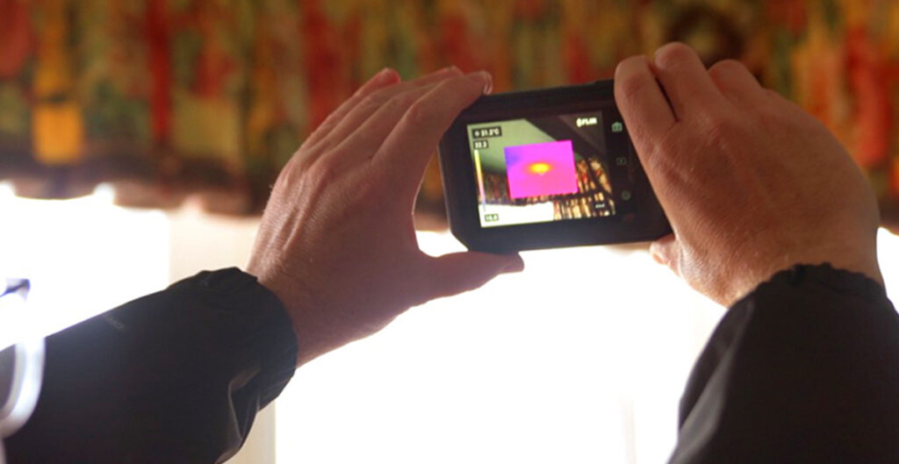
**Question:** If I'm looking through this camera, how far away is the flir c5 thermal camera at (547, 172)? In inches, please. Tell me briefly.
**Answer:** Along the camera's viewing axis, the flir c5 thermal camera at (547, 172) is 30.6 inches out.

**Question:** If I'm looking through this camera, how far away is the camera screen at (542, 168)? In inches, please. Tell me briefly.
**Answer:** Along the camera's viewing axis, the camera screen at (542, 168) is 30.6 inches out.

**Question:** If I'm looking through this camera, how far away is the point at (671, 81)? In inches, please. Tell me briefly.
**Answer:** Along the camera's viewing axis, the point at (671, 81) is 25.9 inches out.

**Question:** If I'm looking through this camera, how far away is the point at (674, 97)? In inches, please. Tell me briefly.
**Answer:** Along the camera's viewing axis, the point at (674, 97) is 25.7 inches out.

